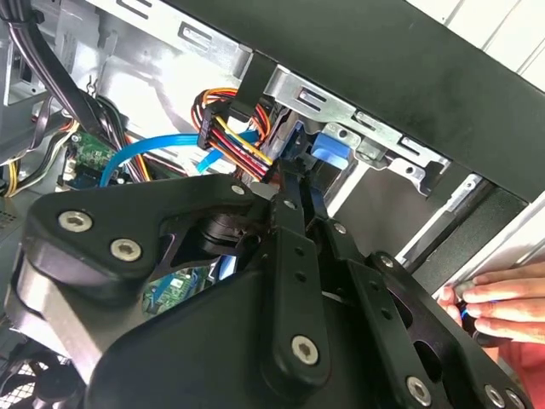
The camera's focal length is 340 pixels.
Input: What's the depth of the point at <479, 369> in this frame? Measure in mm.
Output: 83 millimetres
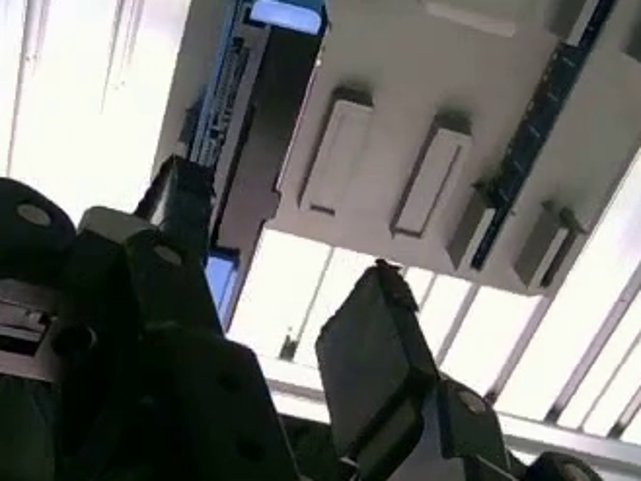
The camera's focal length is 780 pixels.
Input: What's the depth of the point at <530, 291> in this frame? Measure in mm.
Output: 382 millimetres
